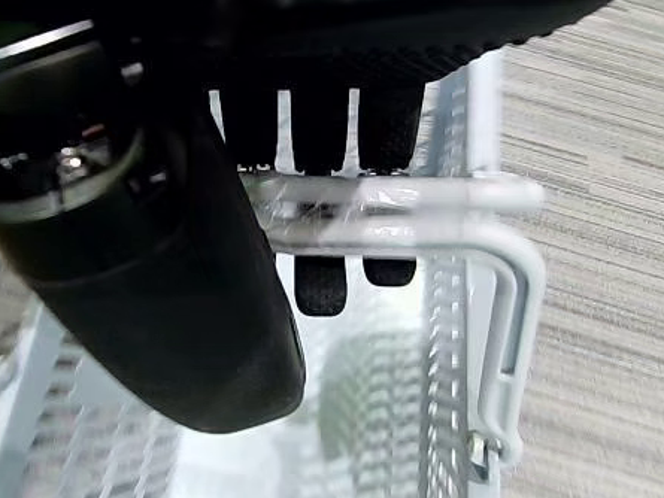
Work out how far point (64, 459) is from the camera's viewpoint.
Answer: 26.6 centimetres
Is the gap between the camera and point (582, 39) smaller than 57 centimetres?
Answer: no
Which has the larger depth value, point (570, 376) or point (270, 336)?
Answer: point (570, 376)
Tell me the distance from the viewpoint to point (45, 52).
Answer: 4.7 centimetres
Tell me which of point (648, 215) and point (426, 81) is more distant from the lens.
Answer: point (648, 215)
